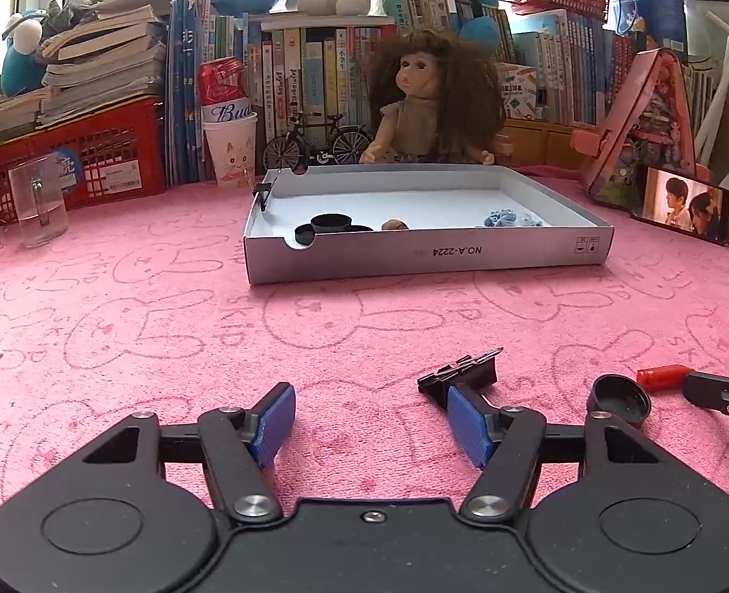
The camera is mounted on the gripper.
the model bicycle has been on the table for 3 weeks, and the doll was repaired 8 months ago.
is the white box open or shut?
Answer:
it's open, with no lid on it.
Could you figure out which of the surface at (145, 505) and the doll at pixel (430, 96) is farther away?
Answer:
doll at pixel (430, 96)
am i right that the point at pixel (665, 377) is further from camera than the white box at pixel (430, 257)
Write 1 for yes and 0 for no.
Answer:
0
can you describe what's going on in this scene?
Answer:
a two-fingered gripper is reaching over a pink cloth with rabbit outlines on it, with a black clip and a few other small items nearby. further back there's a shallow white box with some small things inside, and behind that a doll, a model bicycle, a red can in a paper cup and lots of books. a phone on the right is showing a video.
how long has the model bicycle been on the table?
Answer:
it's been there for 3 weeks.
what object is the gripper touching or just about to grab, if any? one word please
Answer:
clip
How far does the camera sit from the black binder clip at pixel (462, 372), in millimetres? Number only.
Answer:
175
